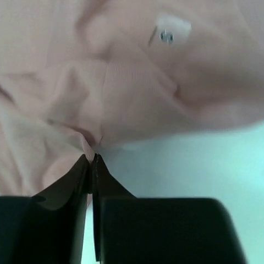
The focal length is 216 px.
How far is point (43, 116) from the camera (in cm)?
15.9
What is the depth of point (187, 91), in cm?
13.6
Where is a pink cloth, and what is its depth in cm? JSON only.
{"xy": [89, 144], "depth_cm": 16.4}
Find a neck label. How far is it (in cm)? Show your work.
Position in the image: (171, 27)
Endpoints: (154, 29), (190, 30)
Span in pixels = √((190 - 154)² + (30 - 29)²) = 36 px
True span ≈ 2.0 cm
Depth = focal length · true span / span in pixels = 216 · 2.0 / 36 = 12.0 cm
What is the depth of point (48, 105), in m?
0.156
